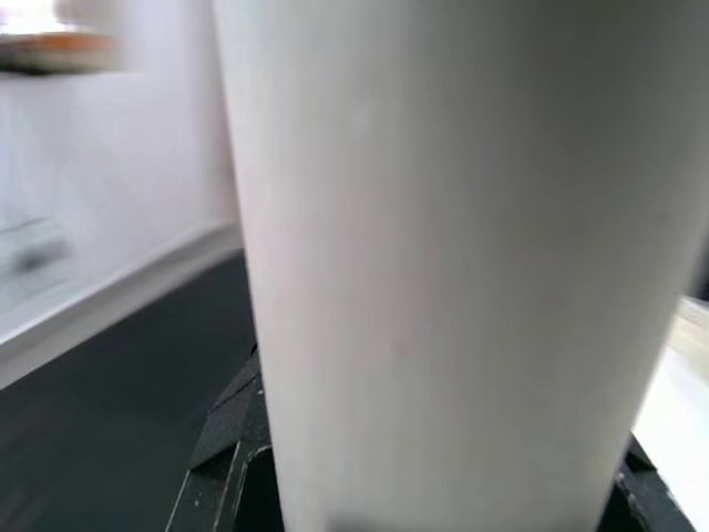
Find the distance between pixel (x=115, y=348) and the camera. roughly 0.411 m
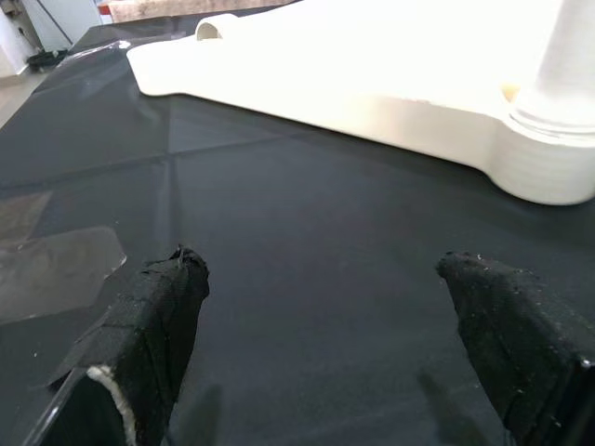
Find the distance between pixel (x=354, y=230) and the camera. roughly 0.203 m
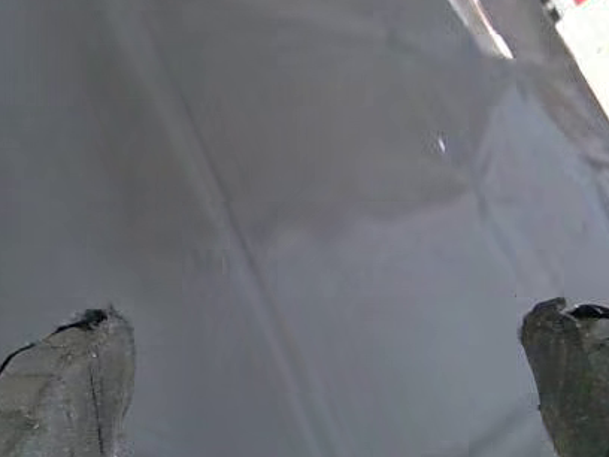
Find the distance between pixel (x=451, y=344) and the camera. roughly 0.304 m
